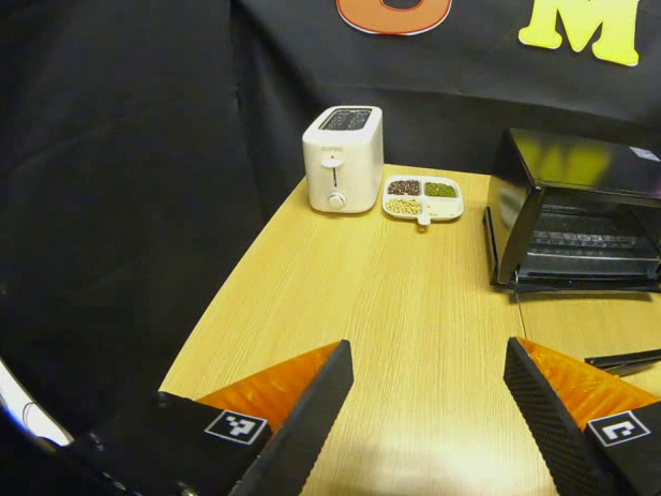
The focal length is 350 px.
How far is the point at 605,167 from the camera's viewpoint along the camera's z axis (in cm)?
33.1

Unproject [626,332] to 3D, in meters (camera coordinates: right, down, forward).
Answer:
(0.383, 0.155, 0.326)

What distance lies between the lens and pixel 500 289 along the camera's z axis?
0.434 meters

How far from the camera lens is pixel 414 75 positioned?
2.231 feet

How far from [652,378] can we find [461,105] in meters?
0.749

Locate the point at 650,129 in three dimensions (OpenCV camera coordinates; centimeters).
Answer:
(83.5, -34.7, 55.7)

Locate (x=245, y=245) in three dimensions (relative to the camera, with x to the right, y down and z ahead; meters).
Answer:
(-0.230, -0.001, 0.907)

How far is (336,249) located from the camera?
52.7cm

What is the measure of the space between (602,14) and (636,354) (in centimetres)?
87.3

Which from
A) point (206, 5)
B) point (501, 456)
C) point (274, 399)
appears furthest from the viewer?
point (206, 5)

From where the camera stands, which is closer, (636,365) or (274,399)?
(274,399)

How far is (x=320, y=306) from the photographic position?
0.440 meters

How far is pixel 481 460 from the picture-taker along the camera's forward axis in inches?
10.10

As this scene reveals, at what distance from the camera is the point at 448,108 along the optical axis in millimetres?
711

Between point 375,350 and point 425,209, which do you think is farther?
point 425,209

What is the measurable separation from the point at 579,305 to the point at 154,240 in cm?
78.7

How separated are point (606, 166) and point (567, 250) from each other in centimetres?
15.0

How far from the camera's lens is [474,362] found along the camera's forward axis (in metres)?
0.353

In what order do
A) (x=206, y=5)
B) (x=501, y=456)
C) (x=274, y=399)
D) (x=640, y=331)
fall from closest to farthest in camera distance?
1. (x=274, y=399)
2. (x=501, y=456)
3. (x=640, y=331)
4. (x=206, y=5)

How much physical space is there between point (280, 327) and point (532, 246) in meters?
0.353

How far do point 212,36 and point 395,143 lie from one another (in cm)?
53.4

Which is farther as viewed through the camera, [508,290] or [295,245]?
[295,245]

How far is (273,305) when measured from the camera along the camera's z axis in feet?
1.453
